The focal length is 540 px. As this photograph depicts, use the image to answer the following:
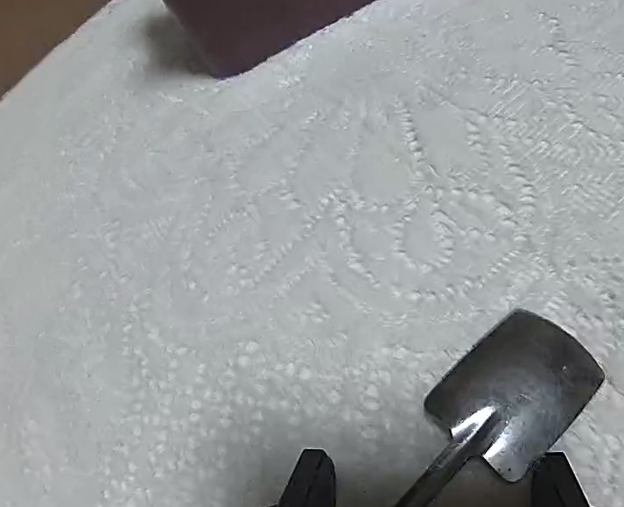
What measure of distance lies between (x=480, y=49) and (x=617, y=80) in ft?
0.185

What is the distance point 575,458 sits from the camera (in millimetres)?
114

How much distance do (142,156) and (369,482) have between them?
0.177 m

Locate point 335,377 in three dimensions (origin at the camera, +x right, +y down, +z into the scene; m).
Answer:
(0.006, 0.035, 0.149)

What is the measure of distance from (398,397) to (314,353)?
1.15 inches

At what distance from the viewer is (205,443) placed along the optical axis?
0.506ft

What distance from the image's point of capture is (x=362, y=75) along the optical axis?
0.213 metres

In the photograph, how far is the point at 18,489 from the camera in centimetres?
17.4

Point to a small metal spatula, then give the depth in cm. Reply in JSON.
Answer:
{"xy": [517, 399], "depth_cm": 12.0}

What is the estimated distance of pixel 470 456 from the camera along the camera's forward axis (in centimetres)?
12.0

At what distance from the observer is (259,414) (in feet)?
0.500

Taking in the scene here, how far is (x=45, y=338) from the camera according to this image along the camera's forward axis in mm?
206

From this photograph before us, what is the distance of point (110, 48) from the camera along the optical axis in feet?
1.056

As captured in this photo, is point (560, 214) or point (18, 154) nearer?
point (560, 214)

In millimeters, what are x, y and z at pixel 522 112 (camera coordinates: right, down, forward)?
(72, -52, 175)

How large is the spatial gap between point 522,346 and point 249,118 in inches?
5.86

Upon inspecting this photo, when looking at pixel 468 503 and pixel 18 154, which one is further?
pixel 18 154

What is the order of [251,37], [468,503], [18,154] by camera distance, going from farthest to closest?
[18,154] → [251,37] → [468,503]
